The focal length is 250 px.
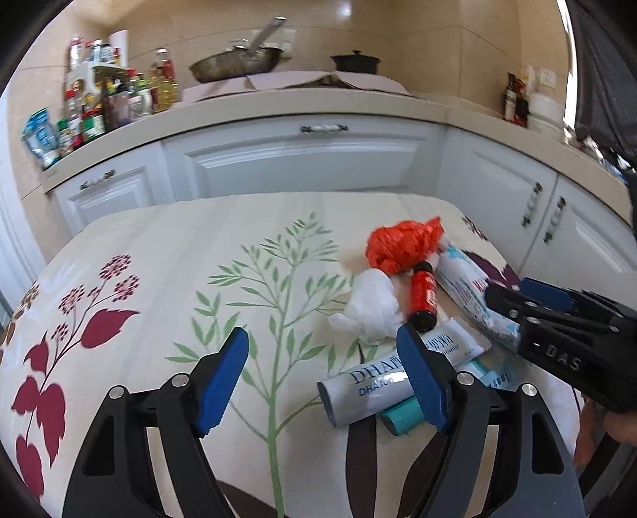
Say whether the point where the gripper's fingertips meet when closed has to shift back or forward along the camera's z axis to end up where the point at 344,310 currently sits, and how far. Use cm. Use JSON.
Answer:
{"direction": "forward", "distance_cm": 3.2}

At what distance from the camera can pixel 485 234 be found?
59.9cm

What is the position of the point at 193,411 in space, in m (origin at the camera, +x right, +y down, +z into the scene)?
(-0.042, 0.047, 0.061)

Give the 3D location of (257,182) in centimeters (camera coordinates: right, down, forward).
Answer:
(-16.3, -21.4, 57.3)

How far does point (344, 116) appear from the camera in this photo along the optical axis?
527mm

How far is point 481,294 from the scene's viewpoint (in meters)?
0.170

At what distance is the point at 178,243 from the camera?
27.7 cm

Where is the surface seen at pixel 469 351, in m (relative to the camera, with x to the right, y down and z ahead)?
(0.107, 0.061, 0.146)

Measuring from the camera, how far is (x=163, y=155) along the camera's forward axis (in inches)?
17.28

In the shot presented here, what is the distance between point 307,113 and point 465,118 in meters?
0.454

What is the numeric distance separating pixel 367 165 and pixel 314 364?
60.9 centimetres

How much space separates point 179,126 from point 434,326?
23.17 inches

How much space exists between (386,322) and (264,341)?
89 millimetres

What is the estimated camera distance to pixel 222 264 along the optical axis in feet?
0.799

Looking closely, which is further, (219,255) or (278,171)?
(278,171)

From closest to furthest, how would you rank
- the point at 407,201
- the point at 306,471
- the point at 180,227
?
the point at 306,471, the point at 180,227, the point at 407,201

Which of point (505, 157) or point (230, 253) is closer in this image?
point (230, 253)

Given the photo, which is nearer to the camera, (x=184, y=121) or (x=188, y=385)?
(x=188, y=385)

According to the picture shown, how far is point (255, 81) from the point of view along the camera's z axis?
49.0 centimetres

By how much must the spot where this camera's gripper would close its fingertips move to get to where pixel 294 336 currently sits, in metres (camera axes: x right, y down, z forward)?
(-0.021, 0.017, 0.046)

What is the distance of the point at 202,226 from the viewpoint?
0.309 meters

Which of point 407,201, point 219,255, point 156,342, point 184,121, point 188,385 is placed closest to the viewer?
point 188,385

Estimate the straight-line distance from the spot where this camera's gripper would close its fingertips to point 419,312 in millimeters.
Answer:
80

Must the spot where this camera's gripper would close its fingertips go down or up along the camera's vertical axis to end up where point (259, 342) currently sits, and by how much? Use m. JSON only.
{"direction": "down", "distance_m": 0.021}

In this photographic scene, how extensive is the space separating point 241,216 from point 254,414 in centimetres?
26.7

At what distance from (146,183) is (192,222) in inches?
12.17

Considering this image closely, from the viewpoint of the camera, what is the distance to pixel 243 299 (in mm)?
205
